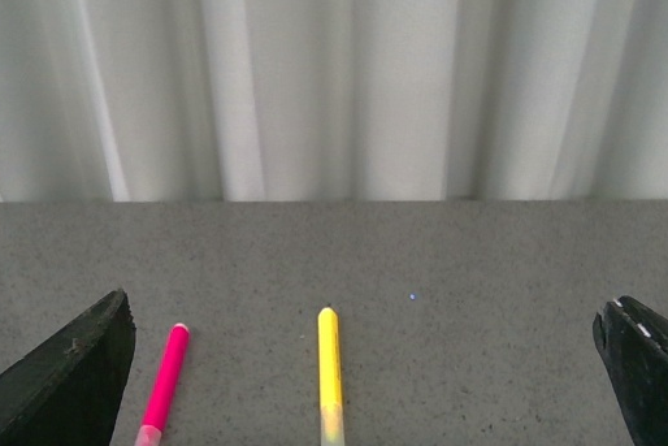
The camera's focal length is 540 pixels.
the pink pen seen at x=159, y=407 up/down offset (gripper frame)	25.1 cm down
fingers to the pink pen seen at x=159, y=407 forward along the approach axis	17.3 cm
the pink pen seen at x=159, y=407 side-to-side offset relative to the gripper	12.2 cm left
